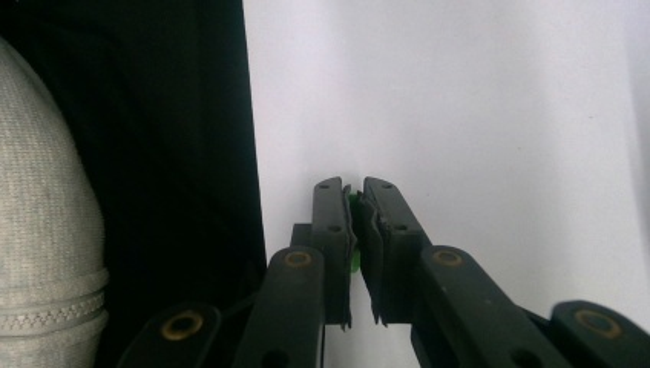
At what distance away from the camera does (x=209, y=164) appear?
0.22 meters

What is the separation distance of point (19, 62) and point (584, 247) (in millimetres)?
279

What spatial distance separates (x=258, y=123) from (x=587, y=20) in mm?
118

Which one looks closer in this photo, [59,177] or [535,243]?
[535,243]

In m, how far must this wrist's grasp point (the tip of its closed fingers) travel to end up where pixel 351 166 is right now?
0.01

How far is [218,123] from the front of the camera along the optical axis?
0.22 metres

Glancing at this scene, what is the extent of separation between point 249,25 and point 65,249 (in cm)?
12.6

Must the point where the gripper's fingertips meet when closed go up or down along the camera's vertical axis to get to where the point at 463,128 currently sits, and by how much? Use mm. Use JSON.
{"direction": "up", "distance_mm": 26}

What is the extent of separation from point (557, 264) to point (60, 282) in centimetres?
19.7

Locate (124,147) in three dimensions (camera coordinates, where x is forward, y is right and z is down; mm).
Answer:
(211, -127, -23)

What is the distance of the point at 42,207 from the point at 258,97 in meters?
0.11

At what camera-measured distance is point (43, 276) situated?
0.460ft

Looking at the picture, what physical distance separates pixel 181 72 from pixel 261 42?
0.13m

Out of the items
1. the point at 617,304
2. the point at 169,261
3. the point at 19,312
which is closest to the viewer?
the point at 617,304

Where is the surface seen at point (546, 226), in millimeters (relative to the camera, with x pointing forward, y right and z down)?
(112, 75, 14)

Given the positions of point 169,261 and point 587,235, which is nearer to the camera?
point 587,235

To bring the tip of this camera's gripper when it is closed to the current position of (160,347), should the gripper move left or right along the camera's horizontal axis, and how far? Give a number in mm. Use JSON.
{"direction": "left", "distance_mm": 34}

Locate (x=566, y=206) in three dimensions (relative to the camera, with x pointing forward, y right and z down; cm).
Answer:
(11.2, 8.2, 0.8)

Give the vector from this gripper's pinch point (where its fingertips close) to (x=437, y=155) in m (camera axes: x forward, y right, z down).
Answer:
(0.001, 0.030, -0.016)

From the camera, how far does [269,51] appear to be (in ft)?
0.38

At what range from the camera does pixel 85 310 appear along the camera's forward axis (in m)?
0.15

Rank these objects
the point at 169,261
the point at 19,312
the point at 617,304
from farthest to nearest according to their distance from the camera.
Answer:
the point at 169,261
the point at 19,312
the point at 617,304

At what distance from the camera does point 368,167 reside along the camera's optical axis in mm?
114

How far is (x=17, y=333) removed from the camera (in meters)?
0.14

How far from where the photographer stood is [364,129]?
0.11 metres

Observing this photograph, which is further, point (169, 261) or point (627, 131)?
point (169, 261)

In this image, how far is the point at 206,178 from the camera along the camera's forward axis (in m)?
0.22
